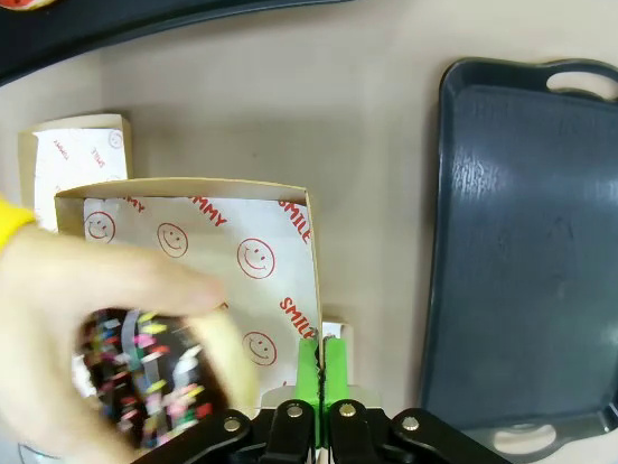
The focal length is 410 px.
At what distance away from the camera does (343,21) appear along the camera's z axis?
0.302m

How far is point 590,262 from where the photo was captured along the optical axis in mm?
331

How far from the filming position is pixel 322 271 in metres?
0.359

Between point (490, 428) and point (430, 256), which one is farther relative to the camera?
point (490, 428)

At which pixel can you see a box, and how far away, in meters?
[252,256], 0.158 meters

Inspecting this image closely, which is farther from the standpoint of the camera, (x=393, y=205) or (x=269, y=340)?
(x=393, y=205)

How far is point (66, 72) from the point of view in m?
0.326

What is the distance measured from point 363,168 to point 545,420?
36.0 cm

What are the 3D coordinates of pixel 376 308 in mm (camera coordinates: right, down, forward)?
(62, 70, 365)

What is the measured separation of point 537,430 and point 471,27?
43.4 cm

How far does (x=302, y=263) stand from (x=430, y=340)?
0.811ft

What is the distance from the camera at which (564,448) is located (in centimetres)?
39.9

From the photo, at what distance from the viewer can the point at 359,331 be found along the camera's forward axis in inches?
14.69

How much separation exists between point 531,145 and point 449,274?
0.446 ft

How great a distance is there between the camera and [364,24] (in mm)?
301

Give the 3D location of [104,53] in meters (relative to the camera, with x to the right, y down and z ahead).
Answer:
(-0.189, -0.168, 0.320)

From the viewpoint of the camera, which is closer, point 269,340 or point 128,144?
point 269,340

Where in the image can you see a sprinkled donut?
(140, 361)

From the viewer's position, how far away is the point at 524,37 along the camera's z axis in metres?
0.290
